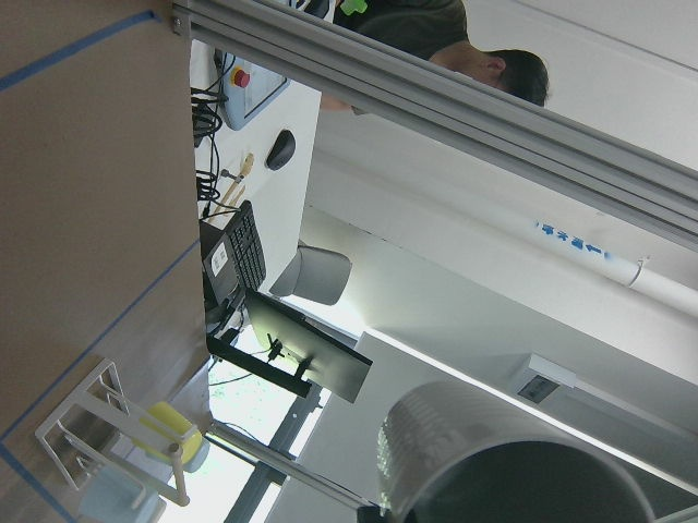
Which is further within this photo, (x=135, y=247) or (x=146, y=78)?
(x=135, y=247)

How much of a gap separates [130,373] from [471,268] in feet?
6.135

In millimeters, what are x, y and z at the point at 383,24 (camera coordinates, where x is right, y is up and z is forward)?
(94, 666, 1406)

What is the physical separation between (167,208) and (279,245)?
3.105 ft

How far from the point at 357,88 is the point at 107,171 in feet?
0.951

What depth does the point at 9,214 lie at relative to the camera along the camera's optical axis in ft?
1.508

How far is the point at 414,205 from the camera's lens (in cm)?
261.7

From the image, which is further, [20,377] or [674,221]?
[20,377]

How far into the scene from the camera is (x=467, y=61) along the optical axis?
1421 mm

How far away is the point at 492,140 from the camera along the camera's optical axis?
471mm

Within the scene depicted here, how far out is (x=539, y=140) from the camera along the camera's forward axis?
457 millimetres

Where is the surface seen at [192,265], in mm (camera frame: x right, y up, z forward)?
(-268, -2, 867)

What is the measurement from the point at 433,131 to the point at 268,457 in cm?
114.3

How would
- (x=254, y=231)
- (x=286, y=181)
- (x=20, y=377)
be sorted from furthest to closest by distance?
(x=286, y=181) > (x=254, y=231) > (x=20, y=377)

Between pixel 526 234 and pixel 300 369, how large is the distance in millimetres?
1596

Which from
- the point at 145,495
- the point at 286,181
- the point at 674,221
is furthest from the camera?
the point at 286,181

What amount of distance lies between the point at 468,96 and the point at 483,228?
87.24 inches

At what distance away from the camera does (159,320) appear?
0.848m

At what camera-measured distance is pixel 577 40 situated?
216.1cm

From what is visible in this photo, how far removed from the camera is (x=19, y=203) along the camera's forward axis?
1.523ft

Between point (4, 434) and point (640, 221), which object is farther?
point (4, 434)

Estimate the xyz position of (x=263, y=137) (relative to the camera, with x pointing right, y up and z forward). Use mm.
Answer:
(-197, 290, 1159)

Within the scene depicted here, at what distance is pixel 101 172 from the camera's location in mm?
553
